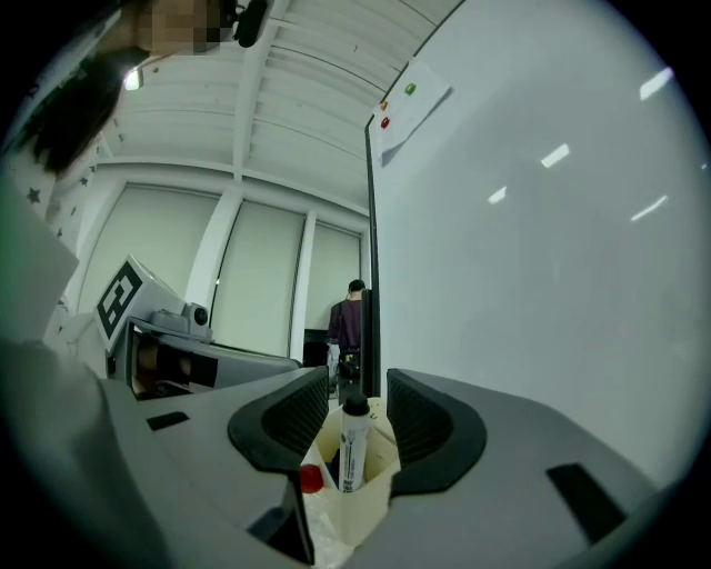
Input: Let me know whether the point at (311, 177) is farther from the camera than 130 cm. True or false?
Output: true
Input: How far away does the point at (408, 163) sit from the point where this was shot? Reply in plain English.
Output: 20.2 cm.
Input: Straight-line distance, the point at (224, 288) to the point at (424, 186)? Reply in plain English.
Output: I get 181.3 cm.
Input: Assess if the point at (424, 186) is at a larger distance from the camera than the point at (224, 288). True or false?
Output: false
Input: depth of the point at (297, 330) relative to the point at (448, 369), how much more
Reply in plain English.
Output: The point at (297, 330) is farther by 141.3 cm.
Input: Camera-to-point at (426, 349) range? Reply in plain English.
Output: Approximately 15.7 cm.
